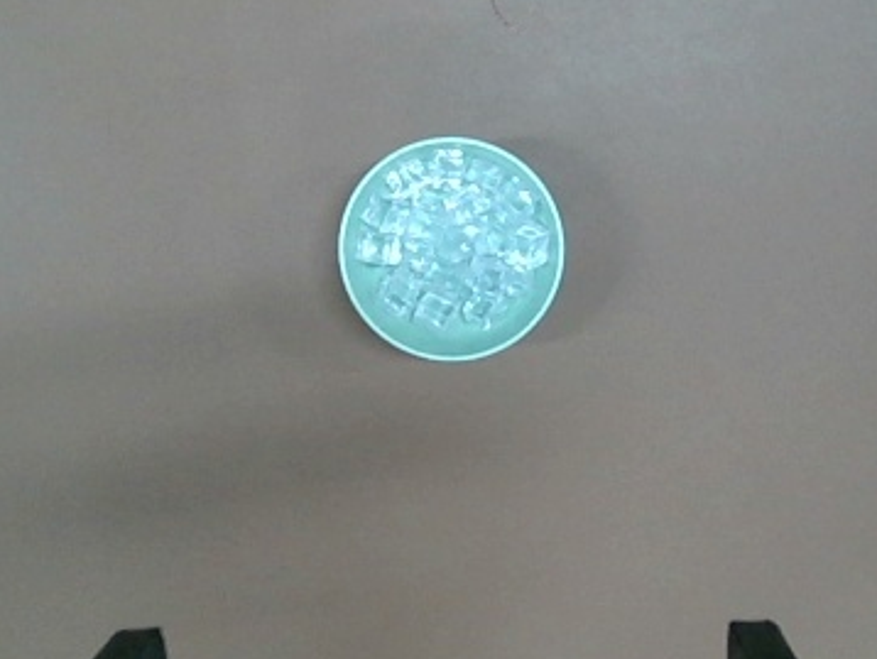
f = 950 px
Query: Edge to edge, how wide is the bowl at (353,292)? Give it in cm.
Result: 13.7 cm.
